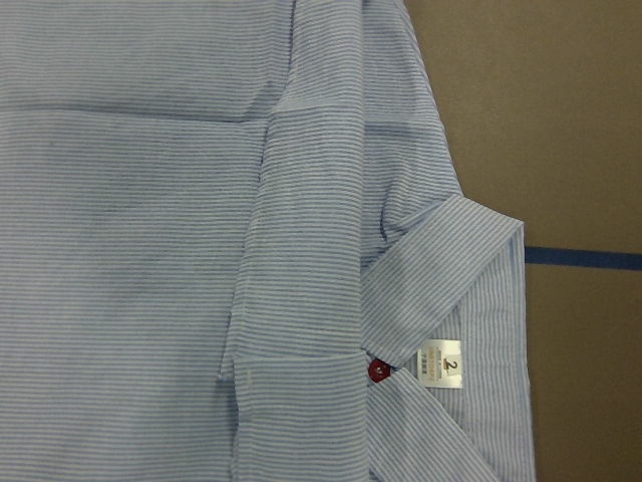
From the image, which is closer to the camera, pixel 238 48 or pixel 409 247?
pixel 409 247

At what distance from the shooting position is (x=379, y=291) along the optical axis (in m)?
0.260

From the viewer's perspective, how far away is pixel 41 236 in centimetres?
26.5

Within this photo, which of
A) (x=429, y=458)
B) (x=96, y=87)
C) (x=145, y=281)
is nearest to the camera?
(x=429, y=458)

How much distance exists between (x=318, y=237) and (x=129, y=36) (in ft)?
0.586

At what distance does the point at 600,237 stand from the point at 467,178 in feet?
0.274

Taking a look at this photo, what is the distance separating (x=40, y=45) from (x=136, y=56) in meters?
0.063

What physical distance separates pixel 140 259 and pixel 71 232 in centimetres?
4.4

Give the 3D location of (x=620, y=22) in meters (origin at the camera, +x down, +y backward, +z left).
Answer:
(-0.139, -0.296, -0.191)

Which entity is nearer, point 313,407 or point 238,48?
point 313,407

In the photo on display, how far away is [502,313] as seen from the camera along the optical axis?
259mm

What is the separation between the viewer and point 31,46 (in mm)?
291

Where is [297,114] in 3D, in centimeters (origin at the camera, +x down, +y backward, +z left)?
(-7.4, -27.5, 1.5)

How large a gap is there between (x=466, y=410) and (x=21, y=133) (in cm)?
30.3

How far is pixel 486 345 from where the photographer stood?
0.257 metres

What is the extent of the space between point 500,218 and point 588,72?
11.4cm

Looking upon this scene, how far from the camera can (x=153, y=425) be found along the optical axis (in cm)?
24.5

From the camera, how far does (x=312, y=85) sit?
0.917 ft

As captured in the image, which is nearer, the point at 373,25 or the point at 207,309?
the point at 207,309

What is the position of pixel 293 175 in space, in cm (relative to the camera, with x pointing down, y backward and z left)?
(-3.7, -26.6, 1.7)

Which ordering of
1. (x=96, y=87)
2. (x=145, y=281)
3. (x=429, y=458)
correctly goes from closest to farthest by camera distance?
1. (x=429, y=458)
2. (x=145, y=281)
3. (x=96, y=87)

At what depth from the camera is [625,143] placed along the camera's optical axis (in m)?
0.281

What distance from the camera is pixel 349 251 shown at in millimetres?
248
